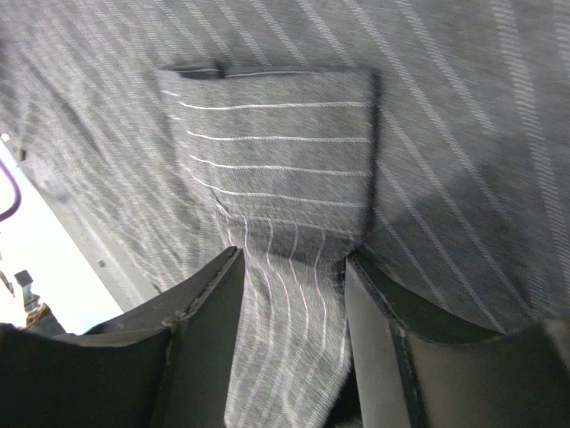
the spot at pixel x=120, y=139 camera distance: 238 millimeters.
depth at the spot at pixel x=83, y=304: 529 millimeters.
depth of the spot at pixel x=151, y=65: 183 millimeters.
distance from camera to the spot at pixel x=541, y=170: 95 millimeters.
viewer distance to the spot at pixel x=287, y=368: 191 millimeters.
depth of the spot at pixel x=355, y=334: 123 millimeters.
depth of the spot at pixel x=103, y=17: 191 millimeters.
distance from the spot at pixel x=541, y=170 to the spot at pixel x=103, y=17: 203 millimeters.
